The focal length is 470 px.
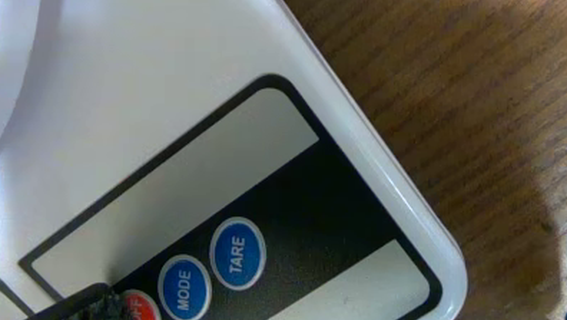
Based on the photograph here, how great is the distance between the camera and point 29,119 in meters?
0.093

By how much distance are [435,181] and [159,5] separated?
0.065m

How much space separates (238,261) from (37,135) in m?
0.044

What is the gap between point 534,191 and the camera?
0.094 metres

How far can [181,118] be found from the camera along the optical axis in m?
0.088

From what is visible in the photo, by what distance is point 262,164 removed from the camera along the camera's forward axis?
86 mm

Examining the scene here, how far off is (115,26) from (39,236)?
44 mm

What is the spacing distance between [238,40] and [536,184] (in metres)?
0.068

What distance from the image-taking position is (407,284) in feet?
0.287

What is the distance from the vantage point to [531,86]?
9.0 cm

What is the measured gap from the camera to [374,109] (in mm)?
100

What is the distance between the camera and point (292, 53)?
0.080m

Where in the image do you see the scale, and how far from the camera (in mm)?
[149,106], 88 mm

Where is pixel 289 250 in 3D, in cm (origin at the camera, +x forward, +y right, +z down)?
(8.9, 0.2, 1.7)

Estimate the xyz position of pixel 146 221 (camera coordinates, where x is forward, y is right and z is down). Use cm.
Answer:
(9.4, -2.6, 1.2)

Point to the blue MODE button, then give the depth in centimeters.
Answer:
[183,289], 9.6 centimeters
